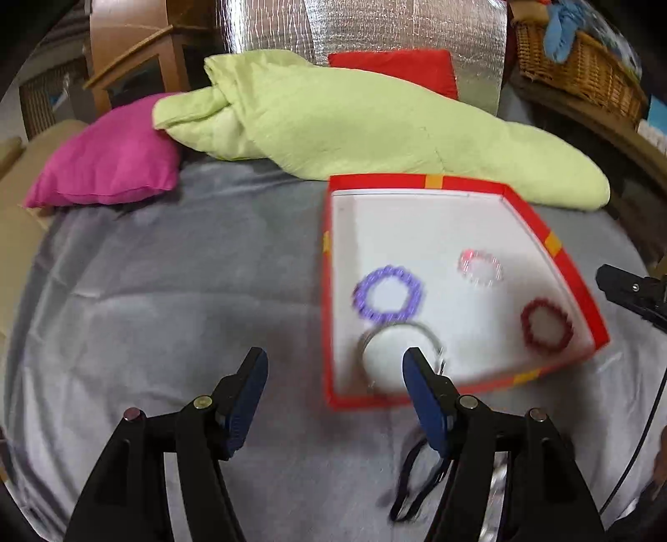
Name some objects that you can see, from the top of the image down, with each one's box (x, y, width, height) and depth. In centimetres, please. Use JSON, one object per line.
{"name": "light green blanket", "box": [153, 50, 456, 160], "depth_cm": 29.2}
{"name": "purple beaded bracelet", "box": [353, 265, 69, 59], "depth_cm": 20.5}
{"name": "silver bracelet", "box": [357, 321, 89, 54], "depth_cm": 18.0}
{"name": "black cord", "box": [389, 438, 60, 85], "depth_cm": 11.9}

